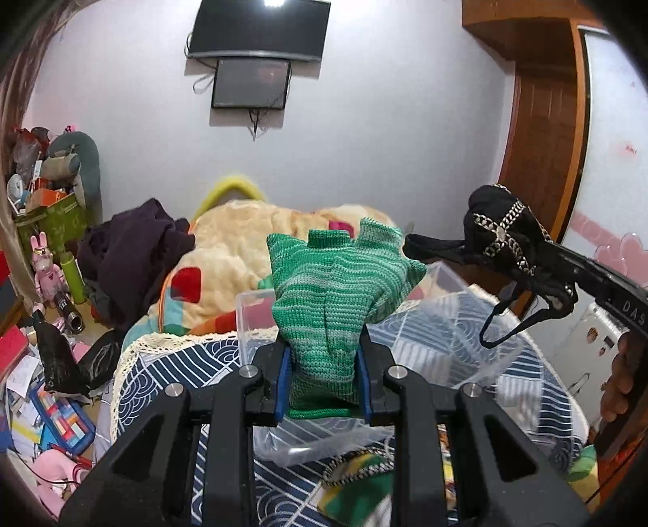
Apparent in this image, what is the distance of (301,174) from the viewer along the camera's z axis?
1.411 m

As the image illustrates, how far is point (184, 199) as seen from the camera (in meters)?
1.261

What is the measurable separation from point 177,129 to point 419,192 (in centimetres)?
165.3

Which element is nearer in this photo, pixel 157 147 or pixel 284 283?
pixel 284 283

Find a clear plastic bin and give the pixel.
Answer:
(441, 324)

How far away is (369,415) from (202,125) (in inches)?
57.31

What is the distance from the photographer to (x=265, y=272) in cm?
58.4

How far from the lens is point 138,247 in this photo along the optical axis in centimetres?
45.6

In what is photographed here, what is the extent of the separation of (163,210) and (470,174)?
2.133 m

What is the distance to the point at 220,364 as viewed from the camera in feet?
0.786

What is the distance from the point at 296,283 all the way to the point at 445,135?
6.286 ft

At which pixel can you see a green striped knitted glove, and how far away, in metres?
(338, 300), 0.095 metres

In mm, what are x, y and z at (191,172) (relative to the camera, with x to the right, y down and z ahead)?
(-750, -509, 1200)

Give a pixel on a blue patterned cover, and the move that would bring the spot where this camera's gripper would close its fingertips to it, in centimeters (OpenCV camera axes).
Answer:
(161, 377), offset (-17.9, 9.2, 7.9)

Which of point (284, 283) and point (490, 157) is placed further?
point (490, 157)

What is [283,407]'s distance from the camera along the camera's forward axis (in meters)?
0.069

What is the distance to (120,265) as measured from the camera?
429mm

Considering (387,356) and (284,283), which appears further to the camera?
(284,283)

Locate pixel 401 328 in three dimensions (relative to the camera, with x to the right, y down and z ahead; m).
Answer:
(0.098, 0.085, 0.299)

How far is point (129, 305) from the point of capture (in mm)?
438

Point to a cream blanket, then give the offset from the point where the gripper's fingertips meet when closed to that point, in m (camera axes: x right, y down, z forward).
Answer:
(242, 239), offset (-0.216, -0.094, 0.505)
